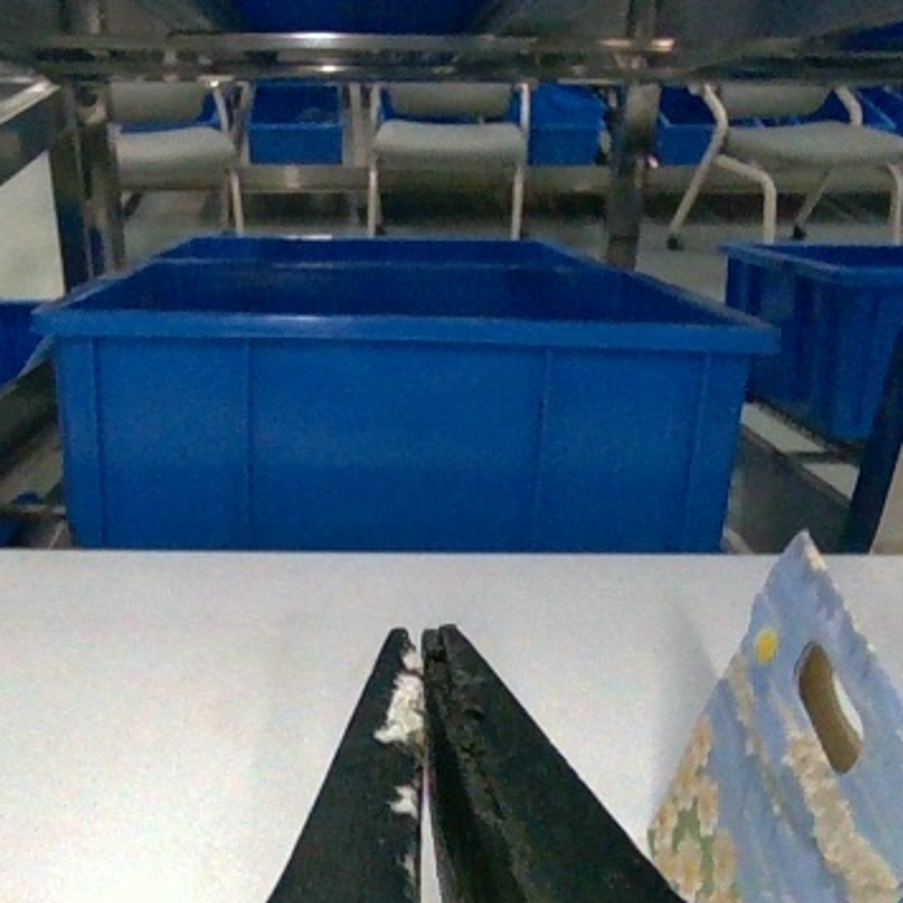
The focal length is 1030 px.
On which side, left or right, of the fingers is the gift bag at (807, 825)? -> right
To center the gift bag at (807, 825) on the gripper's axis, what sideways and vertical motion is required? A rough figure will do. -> right by 14 centimeters / down by 19 centimeters
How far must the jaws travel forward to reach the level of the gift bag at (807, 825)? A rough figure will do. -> 13 centimeters
